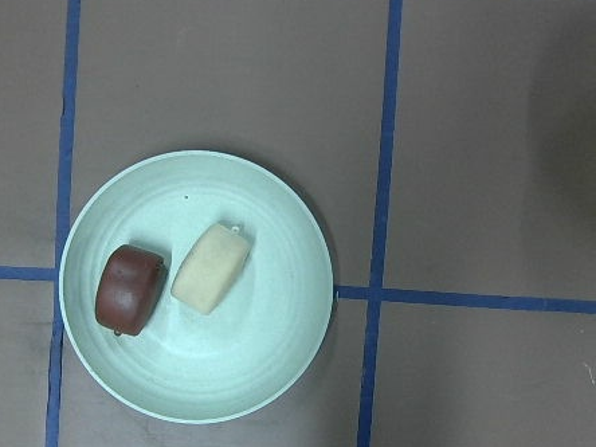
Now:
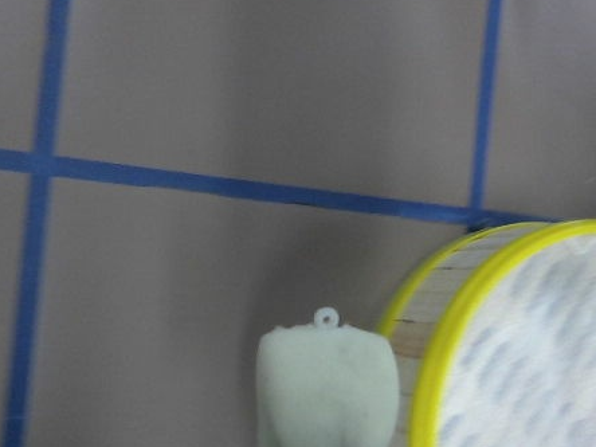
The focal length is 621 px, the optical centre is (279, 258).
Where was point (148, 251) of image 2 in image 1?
[473, 29]
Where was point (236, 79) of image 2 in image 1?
out of view
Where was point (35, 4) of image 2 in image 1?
out of view
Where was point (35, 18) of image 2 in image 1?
out of view
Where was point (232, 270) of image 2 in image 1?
[531, 41]
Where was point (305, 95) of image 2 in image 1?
out of view
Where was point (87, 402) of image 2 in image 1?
[436, 127]
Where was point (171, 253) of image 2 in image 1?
[489, 30]
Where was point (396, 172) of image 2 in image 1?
out of view
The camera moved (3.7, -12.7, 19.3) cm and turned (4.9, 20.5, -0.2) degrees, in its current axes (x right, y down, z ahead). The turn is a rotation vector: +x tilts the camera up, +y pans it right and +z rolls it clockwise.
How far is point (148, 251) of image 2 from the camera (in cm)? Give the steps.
In image 1: (473, 29)
Lens distortion: small
Corrected for the turn = (473, 29) rotated by (-4.9, -20.5, 0.2) degrees = (243, 97)
Disparity in y = 97 - 251 = -154 px
Pixels from centre = 97 - 258 = -161 px
Depth = (focal length * move down - pixels from centre * move ahead) / disparity = (621 * (-12.7) - (-161) * 19.3) / (-154) = (-7886.7 - (-3107.3)) / (-154) = -4779.4 / (-154) = 31.0 cm
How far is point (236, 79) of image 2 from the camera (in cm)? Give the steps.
In image 1: out of view, so can't triangulate
Depth: about 32.7 cm
